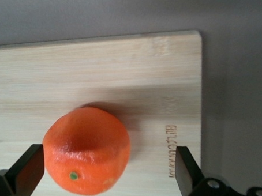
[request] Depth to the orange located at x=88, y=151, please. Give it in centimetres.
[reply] 16.9
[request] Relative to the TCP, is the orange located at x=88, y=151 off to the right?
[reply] no
